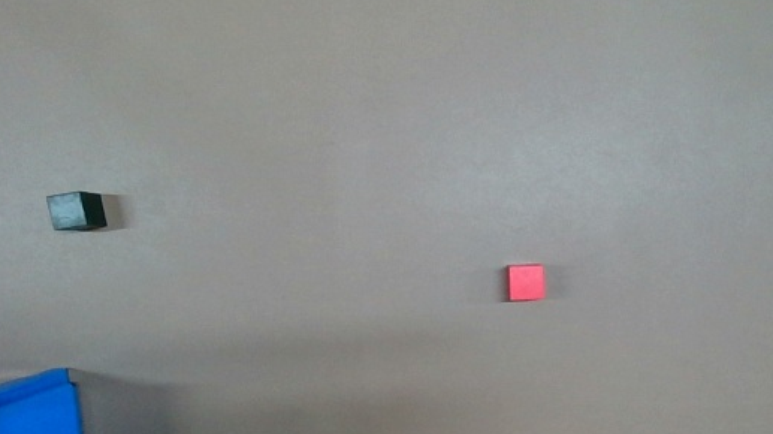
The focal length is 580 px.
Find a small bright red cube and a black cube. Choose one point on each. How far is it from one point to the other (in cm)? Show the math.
Small bright red cube: at (527, 279), depth ≈ 59.9 cm
Black cube: at (74, 211), depth ≈ 58.4 cm
Difference across the image ≈ 46.7 cm
Depth difference = 59.9 − 58.4 = 1.5 cm
Distance = √(difference across the image² + depth difference²) = √(46.7² + 1.5²) = 46.7 cm
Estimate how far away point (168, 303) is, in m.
0.63
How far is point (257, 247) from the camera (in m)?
0.62
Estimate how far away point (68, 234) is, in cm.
62.1
